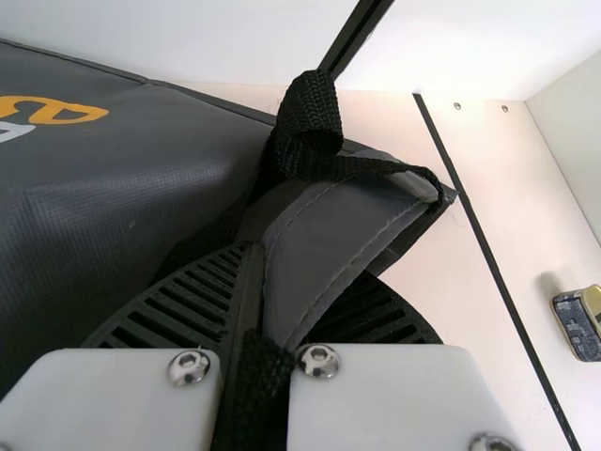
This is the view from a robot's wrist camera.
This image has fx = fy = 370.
### So how far away from us is the point at [566, 280] in this picture, in centimeters? Roughly is fine.
I'd estimate 56 centimeters.

### Tell me the distance from the camera to the point at [331, 62]. Measure in centimeters. Roughly is fine.
Estimated at 44 centimeters.

### Checking: how far is the point at [367, 44] from my camera right now, in centimeters? Roughly is fine.
Looks like 43 centimeters.

### Estimate the camera's range to the point at [381, 103]. Measure in centimeters. Roughly is fine.
It's about 52 centimeters away.

### Which object lies further away from the lens, the point at [485, 321] or the point at [105, 23]?
The point at [485, 321] is the more distant one.

### Give the depth of the point at [219, 86] relative to the camera. Measure in centimeters. Roughly is fine.
Estimated at 41 centimeters.

